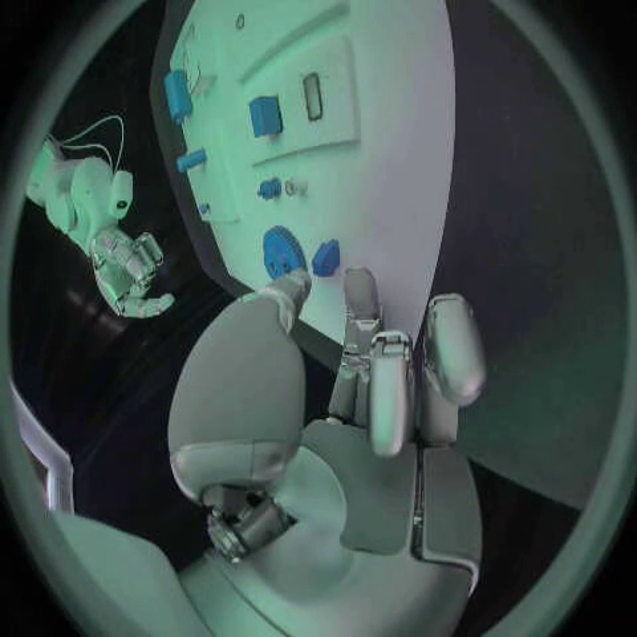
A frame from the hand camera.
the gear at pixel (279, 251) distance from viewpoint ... 0.17 meters
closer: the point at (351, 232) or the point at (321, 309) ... The point at (351, 232)
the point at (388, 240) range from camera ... 0.11 meters
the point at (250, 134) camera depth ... 0.12 meters
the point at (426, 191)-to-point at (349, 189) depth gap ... 0.03 meters
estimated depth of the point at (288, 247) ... 0.16 meters
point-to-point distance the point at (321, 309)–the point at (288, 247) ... 0.07 meters
